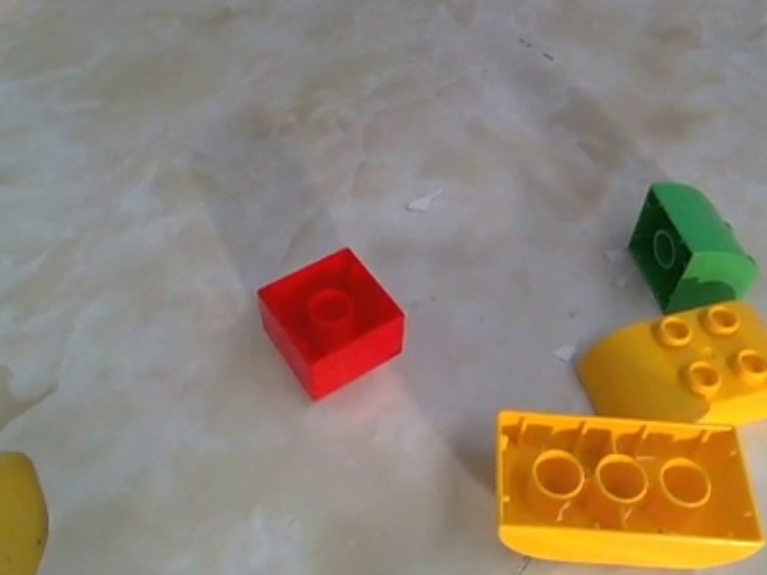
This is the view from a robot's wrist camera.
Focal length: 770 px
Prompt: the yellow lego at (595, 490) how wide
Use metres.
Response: 0.035 m.

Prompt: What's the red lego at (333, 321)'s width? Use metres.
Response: 0.035 m.

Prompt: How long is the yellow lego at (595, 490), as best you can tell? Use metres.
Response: 0.062 m.

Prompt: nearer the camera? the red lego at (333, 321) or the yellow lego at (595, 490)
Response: The yellow lego.

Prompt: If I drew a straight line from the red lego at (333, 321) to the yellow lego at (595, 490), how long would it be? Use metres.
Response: 0.084 m.

